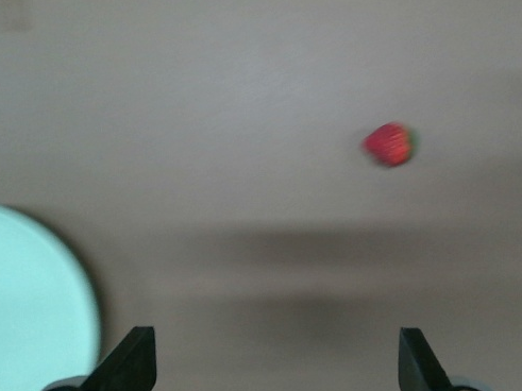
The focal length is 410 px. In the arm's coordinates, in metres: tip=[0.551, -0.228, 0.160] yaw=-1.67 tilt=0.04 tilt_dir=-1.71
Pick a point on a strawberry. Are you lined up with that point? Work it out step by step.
Strawberry: at (389, 143)
Going straight down, the gripper lands at: (282, 240)
Error right in the picture ~ 0.082 m
Error up in the picture ~ 0.074 m
Picture right, in the arm's axes = (cos(yaw), sin(yaw)) = (cos(-1.67), sin(-1.67)) = (-0.099, -0.995)
Picture up, in the arm's axes = (-sin(yaw), cos(yaw)) = (0.995, -0.099)
Move = error right * picture right + error up * picture up = 0.082 * (-0.099, -0.995) + 0.074 * (0.995, -0.099) = (0.066, -0.089) m
New position = tip + move = (0.551, -0.228) + (0.066, -0.089) = (0.617, -0.317) m
Distance to move = sqrt(0.066**2 + (-0.089)**2) = 0.111 m
Lined up (within 0.02 m)? 0.111 >= 0.02, so no
